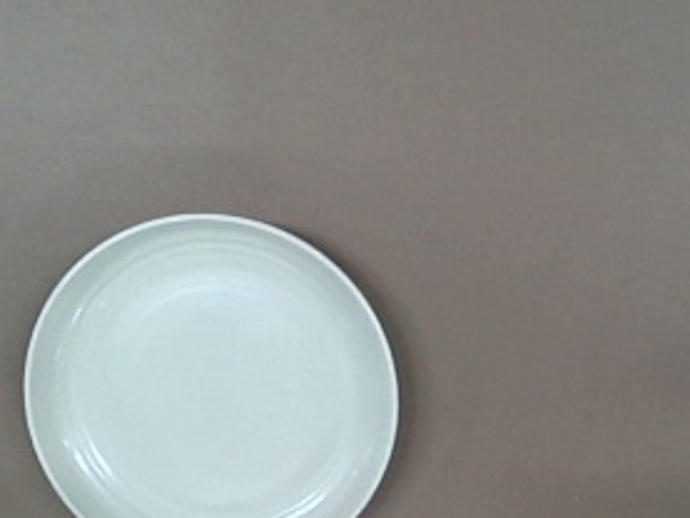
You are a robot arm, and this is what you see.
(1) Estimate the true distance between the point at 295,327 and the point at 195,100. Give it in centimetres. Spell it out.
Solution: thirteen centimetres
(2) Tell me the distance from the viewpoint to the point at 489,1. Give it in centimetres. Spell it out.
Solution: fifty centimetres
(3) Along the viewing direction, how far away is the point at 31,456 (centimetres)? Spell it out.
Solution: fifty-five centimetres
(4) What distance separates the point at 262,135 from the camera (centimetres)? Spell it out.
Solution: fifty-two centimetres
